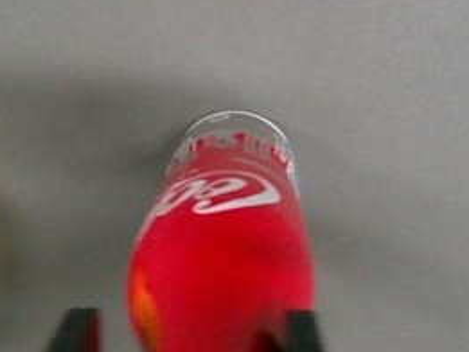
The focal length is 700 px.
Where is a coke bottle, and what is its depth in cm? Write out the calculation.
Location: (218, 277)
Edge pixels: (131, 325), (284, 326)
Apparent size = sqrt((284 - 131)**2 + (326 - 325)**2) = 153 px
Physical size ~ 3.4 cm
Depth = focal length * physical size / apparent size = 700 * 3.4 / 153 = 15.6 cm
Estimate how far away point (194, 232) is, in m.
0.16
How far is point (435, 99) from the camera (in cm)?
28.1
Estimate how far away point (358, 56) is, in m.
0.28
